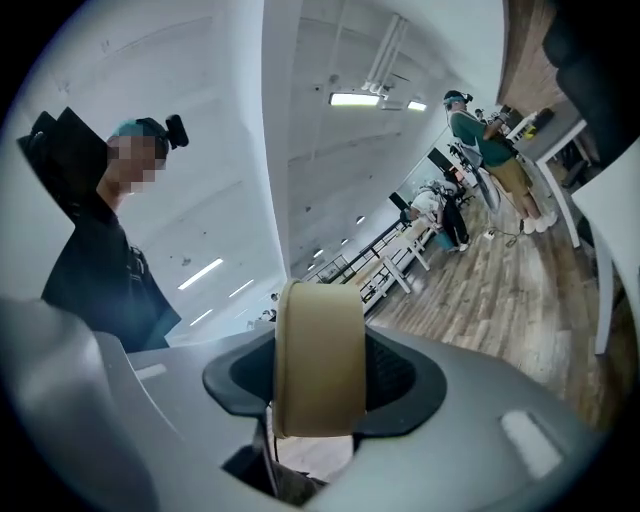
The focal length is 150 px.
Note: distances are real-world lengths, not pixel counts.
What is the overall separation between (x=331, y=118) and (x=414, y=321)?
3.78 metres

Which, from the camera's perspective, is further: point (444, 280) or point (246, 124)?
point (444, 280)

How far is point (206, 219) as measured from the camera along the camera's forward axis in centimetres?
265.8

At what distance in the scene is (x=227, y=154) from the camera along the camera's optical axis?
1.91 m

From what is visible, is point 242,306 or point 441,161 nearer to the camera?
point 441,161

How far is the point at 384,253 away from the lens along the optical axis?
2.90 metres

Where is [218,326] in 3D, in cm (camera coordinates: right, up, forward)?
(-459.4, -332.7, 555.4)

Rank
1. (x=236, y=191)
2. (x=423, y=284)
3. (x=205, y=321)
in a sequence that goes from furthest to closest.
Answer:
(x=205, y=321) > (x=236, y=191) > (x=423, y=284)

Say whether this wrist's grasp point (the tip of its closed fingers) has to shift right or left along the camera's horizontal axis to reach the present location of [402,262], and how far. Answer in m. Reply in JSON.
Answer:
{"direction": "right", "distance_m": 1.967}

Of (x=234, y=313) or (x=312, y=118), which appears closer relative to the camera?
(x=312, y=118)

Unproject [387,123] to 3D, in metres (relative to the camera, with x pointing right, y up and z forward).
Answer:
(1.969, 3.847, 3.489)

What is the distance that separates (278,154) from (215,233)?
2961mm

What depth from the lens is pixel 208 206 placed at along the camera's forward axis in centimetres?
245.2

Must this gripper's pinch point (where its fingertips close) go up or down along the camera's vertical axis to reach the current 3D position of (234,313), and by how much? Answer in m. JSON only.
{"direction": "down", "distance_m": 2.718}

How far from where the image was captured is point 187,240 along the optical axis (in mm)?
2657

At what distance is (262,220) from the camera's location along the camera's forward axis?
12.869 feet

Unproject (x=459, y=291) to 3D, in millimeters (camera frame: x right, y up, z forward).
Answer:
(1501, -432, 1277)

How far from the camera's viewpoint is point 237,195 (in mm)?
2737

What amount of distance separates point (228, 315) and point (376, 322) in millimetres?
6528

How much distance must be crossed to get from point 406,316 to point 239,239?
4263 mm

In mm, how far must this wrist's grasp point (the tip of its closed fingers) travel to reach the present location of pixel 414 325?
1890

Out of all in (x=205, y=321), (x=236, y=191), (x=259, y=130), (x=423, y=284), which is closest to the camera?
(x=259, y=130)

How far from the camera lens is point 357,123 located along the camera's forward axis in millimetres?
2972

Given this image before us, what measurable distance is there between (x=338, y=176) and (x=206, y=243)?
13.701 feet

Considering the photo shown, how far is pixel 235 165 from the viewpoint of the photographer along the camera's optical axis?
216.9cm

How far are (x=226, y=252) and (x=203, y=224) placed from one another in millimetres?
1469

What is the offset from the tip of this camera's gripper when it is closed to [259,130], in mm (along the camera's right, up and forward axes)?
(-469, 984, 816)
